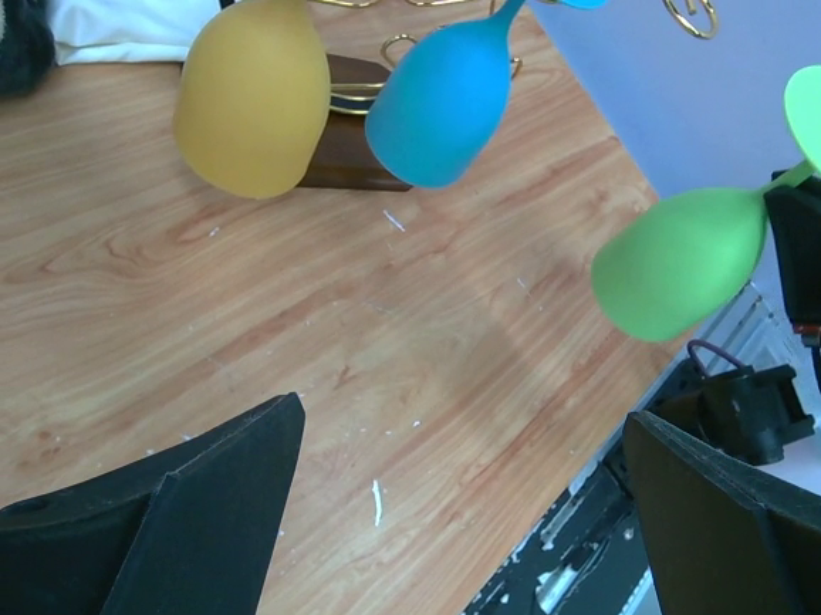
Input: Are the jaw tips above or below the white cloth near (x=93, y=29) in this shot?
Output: below
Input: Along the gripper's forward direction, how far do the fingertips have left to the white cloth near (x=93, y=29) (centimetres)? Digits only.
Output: 34.6
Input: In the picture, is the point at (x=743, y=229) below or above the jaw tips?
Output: above
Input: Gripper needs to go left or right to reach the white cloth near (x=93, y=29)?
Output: left
